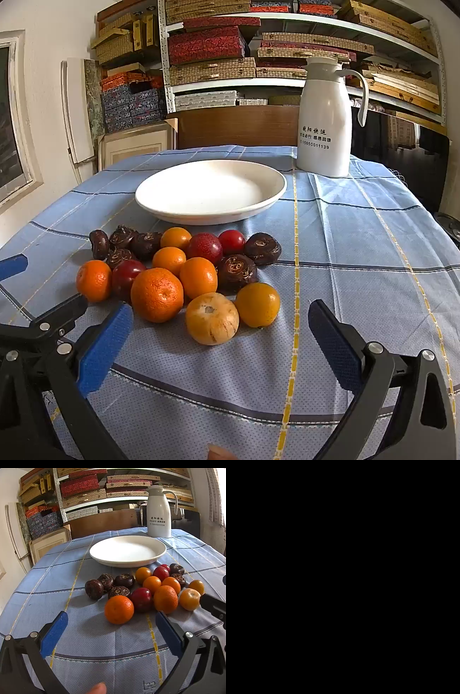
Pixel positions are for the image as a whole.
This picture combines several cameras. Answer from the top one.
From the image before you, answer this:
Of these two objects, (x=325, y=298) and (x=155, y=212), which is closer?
(x=325, y=298)

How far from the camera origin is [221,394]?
11.8 cm

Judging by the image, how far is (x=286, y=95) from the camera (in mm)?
1133

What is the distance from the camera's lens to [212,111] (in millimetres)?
1191

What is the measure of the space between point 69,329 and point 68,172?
155.4 centimetres

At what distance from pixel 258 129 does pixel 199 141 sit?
37.6 centimetres

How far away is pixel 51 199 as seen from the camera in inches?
41.44

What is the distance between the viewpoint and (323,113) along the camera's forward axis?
410 mm

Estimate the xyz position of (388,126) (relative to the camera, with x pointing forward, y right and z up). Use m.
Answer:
(1.636, 1.659, 1.097)

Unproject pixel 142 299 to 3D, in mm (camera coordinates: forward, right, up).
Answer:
(157, -70, -55)

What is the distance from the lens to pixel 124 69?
1178 mm

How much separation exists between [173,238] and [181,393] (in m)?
0.16

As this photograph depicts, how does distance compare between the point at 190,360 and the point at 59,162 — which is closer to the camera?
the point at 190,360

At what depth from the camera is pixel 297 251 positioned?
0.829 ft

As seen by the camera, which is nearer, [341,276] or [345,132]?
[341,276]

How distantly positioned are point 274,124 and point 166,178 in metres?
0.98

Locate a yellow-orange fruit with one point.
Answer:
(257, 305)

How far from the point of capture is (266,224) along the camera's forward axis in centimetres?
30.4
